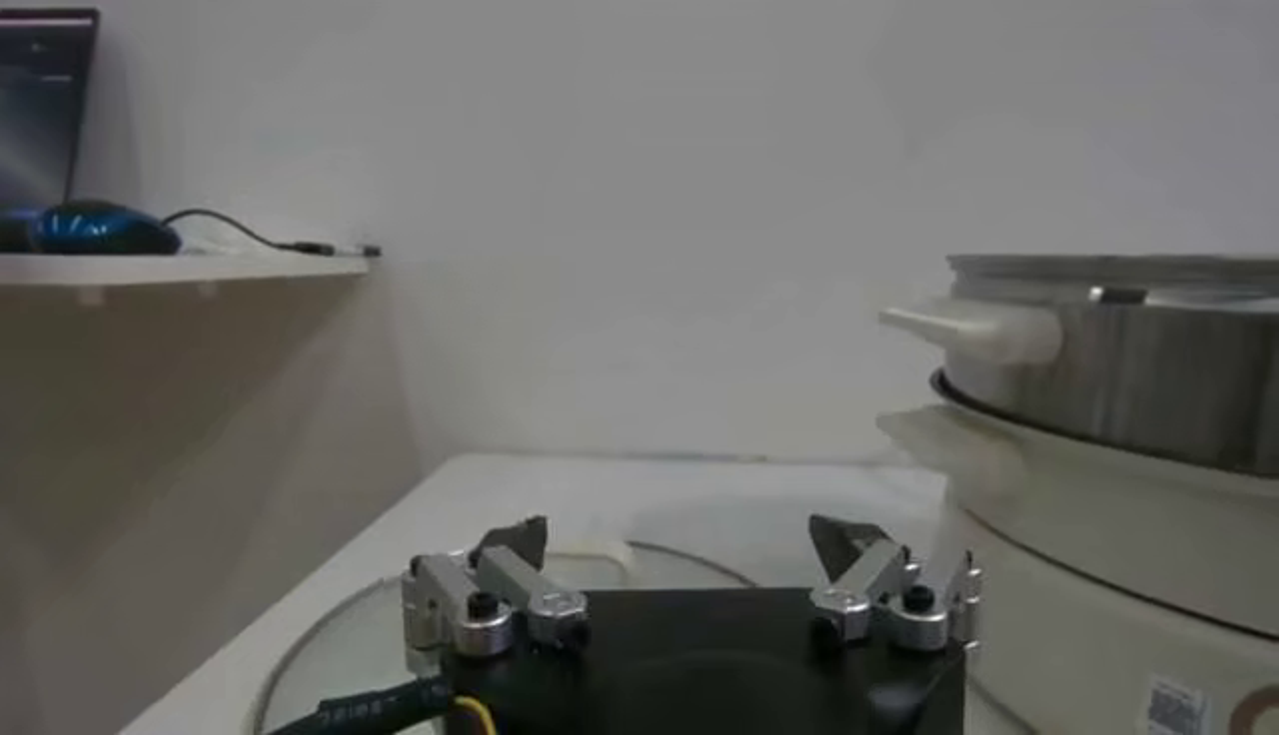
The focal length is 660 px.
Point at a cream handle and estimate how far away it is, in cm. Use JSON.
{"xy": [996, 332], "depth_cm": 26.5}
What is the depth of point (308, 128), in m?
0.67
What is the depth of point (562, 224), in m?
0.67
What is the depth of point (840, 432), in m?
0.69
